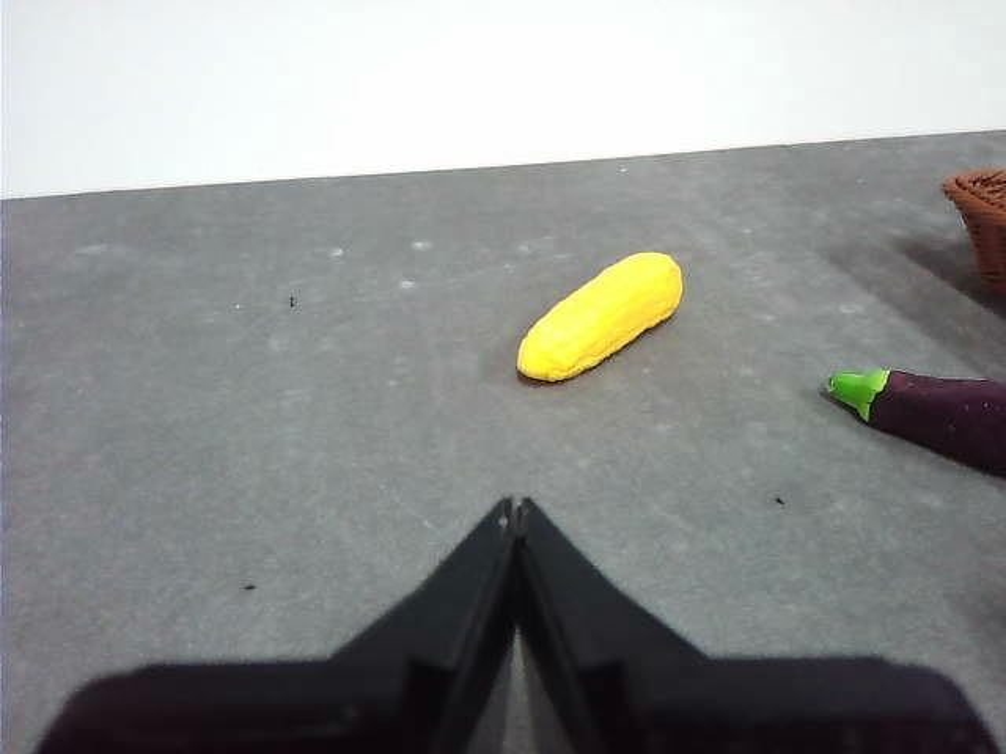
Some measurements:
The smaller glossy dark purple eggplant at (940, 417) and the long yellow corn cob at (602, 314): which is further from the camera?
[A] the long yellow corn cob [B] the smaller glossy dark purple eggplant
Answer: [A] the long yellow corn cob
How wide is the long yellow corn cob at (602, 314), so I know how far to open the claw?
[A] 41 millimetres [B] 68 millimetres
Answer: [A] 41 millimetres
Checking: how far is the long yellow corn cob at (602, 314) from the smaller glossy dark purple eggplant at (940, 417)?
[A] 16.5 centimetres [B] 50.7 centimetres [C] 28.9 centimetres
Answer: [A] 16.5 centimetres
